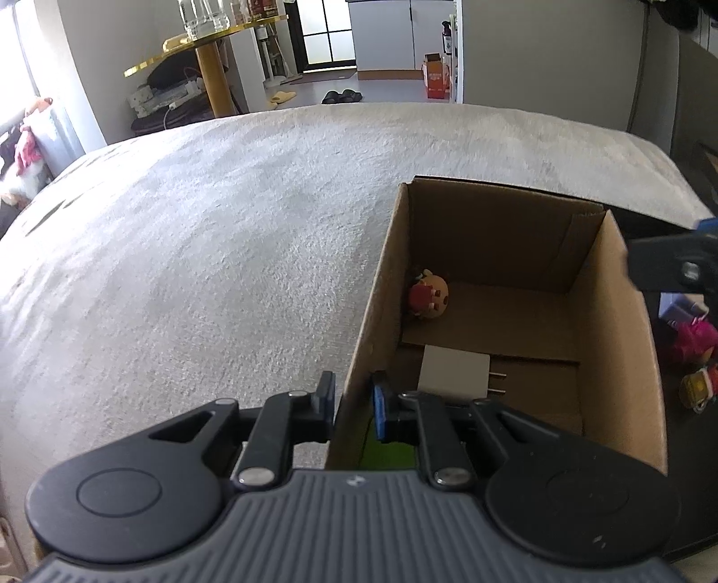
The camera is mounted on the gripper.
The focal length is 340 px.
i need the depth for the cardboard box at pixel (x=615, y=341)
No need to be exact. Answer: About 6in.
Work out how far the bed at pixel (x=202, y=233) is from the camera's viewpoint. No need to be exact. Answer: It's roughly 14in from the lens.
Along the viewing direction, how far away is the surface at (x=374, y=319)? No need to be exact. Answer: Somewhere near 6in.
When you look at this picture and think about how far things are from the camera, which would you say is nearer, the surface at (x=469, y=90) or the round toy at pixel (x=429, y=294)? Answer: Should be the round toy at pixel (x=429, y=294).
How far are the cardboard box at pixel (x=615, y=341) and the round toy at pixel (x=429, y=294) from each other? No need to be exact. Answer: 5in
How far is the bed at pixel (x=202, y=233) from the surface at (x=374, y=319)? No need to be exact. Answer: Somewhere around 11in.
